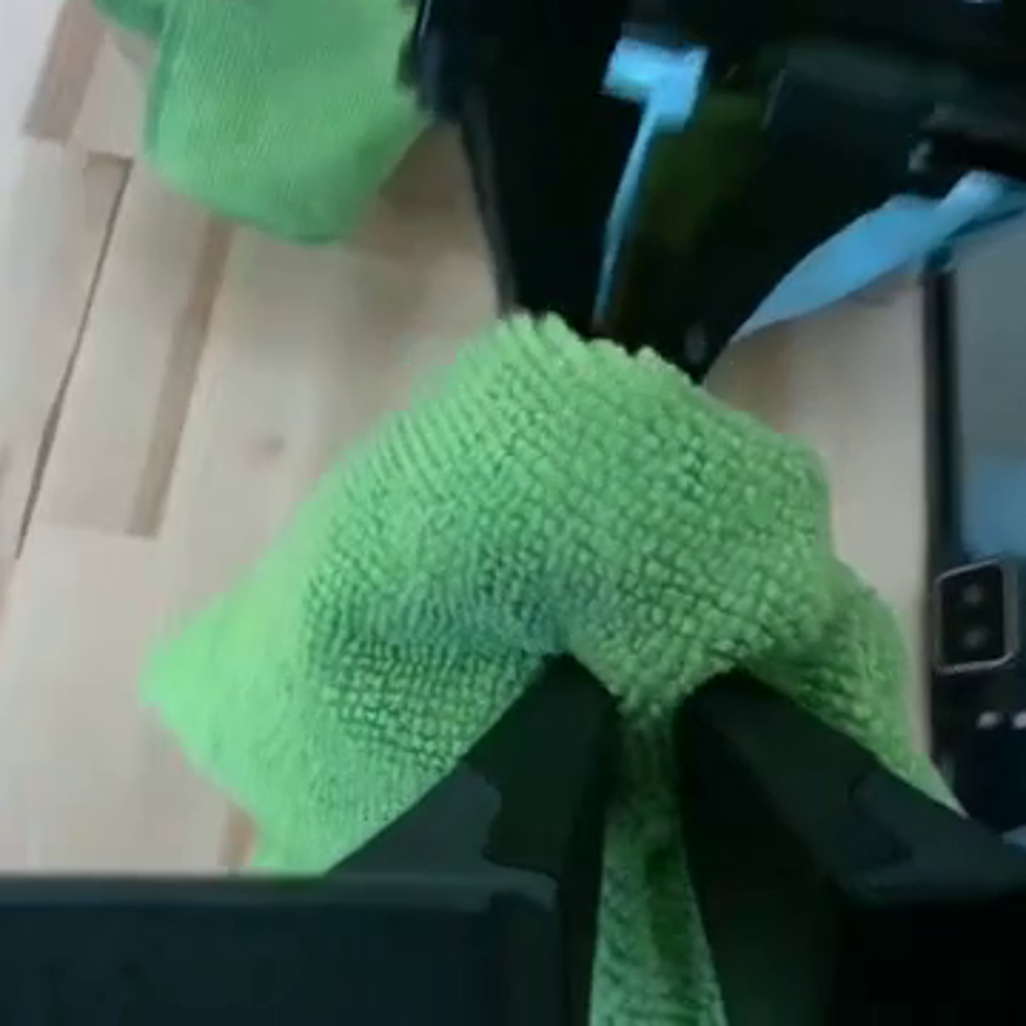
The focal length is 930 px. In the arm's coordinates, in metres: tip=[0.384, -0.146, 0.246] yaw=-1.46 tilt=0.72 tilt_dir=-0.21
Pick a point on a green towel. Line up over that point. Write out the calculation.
Green towel: at (283, 118)
Spot straight below the gripper: (405, 782)
Error right in the image ≈ -0.059 m
Error up in the image ≈ 0.191 m
Image right, in the arm's axes = (cos(yaw), sin(yaw)) = (cos(-1.46), sin(-1.46)) = (0.111, -0.994)
Image up, in the arm's axes = (-sin(yaw), cos(yaw)) = (0.994, 0.111)
Move = error right * image right + error up * image up = -0.059 * (0.111, -0.994) + 0.191 * (0.994, 0.111) = (0.183, 0.080) m
Goal = tip + move = (0.384, -0.146) + (0.183, 0.080) = (0.567, -0.066) m
Length of the move = sqrt(0.183^2 + 0.080^2) = 0.200 m
Lined up to begin with (within 0.02 m)? 0.200 >= 0.02, so no
